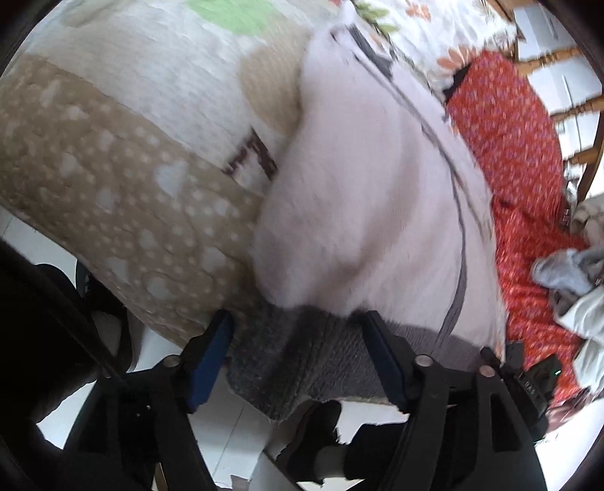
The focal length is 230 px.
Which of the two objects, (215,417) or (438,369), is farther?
(215,417)

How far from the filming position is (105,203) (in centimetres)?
7.4

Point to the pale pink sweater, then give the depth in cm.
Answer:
(370,196), 12.9 cm

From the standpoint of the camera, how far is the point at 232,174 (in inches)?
3.63

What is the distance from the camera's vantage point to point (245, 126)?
9.1 cm

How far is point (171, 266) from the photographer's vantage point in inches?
3.73

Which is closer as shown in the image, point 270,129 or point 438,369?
point 438,369

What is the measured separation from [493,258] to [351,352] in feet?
1.980

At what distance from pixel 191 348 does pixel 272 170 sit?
0.083 meters

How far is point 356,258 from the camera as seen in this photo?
0.393 ft

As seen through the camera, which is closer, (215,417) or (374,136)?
(374,136)

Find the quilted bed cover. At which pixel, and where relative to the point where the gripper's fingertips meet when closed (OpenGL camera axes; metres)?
(124, 177), offset (-0.072, 0.066, 0.057)

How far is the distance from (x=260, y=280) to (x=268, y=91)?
0.310ft

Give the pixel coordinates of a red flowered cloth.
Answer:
(520,159)

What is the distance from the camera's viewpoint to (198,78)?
7.5 cm

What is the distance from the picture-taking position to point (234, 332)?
11.0cm

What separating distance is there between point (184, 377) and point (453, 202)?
29.9 cm

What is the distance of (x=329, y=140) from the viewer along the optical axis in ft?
0.364

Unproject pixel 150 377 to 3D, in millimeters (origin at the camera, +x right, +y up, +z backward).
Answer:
(-53, -45, -62)

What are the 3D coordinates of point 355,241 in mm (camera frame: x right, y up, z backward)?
(30, 6, -119)
